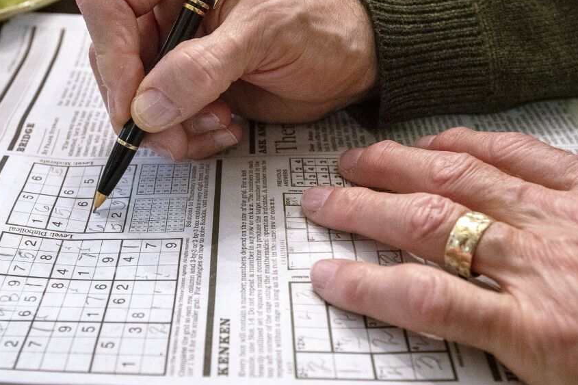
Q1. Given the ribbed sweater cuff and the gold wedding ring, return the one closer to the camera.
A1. The gold wedding ring, by the look of it.

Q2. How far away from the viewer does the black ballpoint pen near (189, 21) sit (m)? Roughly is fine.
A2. The depth is 0.33 m.

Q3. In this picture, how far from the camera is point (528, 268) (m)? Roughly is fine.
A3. About 0.28 m.

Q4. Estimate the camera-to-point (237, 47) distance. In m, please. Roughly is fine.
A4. Around 0.32 m.

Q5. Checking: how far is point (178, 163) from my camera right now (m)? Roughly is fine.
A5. Approximately 0.36 m.

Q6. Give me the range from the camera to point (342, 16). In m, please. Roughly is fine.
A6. Close to 0.36 m.

